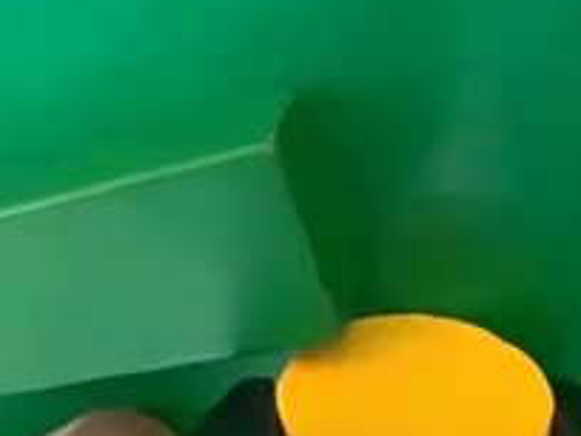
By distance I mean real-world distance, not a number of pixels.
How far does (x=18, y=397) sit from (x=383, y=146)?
6.2cm

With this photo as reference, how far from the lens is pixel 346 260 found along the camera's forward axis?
0.325 feet

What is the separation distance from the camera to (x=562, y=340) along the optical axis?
0.103 metres

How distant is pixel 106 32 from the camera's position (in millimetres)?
94

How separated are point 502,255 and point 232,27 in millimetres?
37

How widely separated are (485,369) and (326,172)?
27mm

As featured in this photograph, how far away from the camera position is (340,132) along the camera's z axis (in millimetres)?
95

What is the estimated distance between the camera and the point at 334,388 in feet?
0.305

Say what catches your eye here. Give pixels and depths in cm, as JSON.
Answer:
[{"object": "dull green slab", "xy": [24, 286], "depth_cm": 9.7}]

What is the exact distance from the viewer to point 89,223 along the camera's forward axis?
0.093 meters

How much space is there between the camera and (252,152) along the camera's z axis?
86mm

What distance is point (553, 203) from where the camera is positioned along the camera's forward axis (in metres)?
0.094

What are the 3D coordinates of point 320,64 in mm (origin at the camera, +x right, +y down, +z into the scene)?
(3, -15, 92)

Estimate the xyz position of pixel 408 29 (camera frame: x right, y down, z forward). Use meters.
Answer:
(0.011, -0.018, 0.088)

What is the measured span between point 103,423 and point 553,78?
6.6cm
